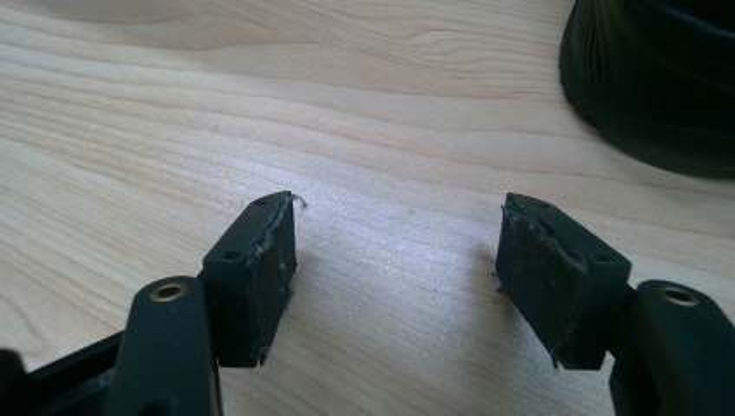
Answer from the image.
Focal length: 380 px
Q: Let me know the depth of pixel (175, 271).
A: ~4.2 inches
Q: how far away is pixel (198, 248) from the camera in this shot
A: ~4.3 inches
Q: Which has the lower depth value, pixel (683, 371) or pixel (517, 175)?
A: Pixel (683, 371)
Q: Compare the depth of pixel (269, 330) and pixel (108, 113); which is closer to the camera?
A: Pixel (269, 330)
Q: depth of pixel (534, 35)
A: ~6.2 inches
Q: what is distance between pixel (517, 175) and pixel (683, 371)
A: ~3.3 inches
